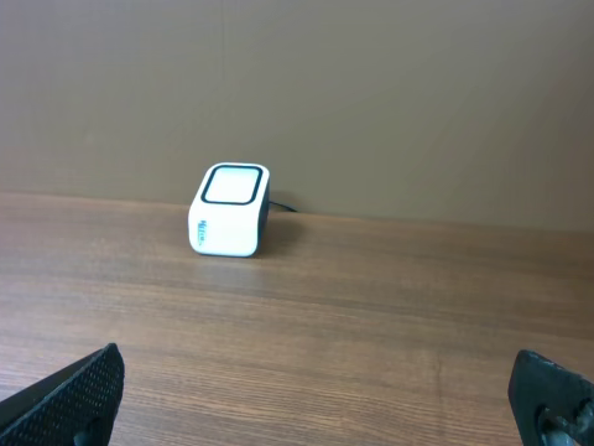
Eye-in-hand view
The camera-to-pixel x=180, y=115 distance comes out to 61.5 cm.
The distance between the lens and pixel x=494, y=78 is 51.8 cm.
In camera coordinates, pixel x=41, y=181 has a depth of 70.8 cm.
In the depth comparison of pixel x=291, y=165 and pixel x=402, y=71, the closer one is pixel x=402, y=71.
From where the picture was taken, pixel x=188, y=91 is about 59.6 cm away.
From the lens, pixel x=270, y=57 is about 55.6 cm away.
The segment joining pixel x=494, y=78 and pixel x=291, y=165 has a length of 30.7 cm.
